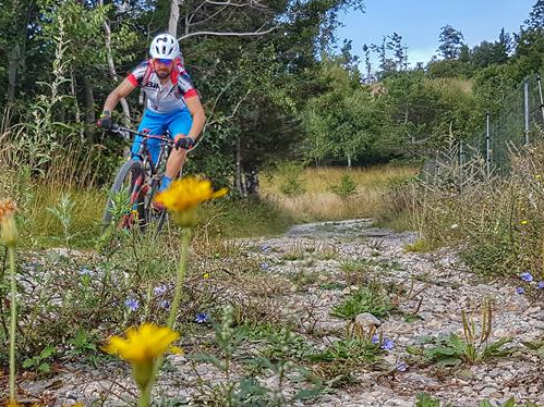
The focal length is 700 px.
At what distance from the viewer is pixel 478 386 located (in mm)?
2028

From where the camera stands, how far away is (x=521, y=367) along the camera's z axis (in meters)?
2.18

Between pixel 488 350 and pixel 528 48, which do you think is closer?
pixel 488 350

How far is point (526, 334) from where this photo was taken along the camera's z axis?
8.55 feet

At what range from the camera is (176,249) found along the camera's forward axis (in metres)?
3.10

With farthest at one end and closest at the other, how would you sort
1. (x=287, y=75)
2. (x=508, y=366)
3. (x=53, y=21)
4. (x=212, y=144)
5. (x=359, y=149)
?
1. (x=359, y=149)
2. (x=287, y=75)
3. (x=212, y=144)
4. (x=53, y=21)
5. (x=508, y=366)

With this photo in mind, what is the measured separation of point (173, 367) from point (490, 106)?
96.5ft

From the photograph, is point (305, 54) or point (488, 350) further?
point (305, 54)

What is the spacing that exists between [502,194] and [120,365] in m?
3.42

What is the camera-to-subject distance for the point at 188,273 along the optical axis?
8.79 feet

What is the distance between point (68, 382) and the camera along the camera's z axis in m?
1.88

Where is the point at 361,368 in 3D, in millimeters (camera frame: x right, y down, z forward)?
(272, 513, 2208)

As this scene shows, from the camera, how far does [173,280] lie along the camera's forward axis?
2614 millimetres

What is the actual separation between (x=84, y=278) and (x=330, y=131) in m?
32.2

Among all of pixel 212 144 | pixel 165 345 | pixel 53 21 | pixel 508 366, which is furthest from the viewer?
pixel 212 144

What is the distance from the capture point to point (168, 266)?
2.65 meters

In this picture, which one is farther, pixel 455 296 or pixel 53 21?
pixel 53 21

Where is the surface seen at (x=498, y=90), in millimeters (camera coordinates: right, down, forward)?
(10303, -5130, 34701)

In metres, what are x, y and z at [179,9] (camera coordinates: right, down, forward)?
(-1.72, -3.55, 13.06)

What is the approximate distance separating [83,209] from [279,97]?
7.09m

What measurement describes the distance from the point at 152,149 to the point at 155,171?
29 cm

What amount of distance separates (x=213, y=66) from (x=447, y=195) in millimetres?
8073

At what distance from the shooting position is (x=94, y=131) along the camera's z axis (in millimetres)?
11038
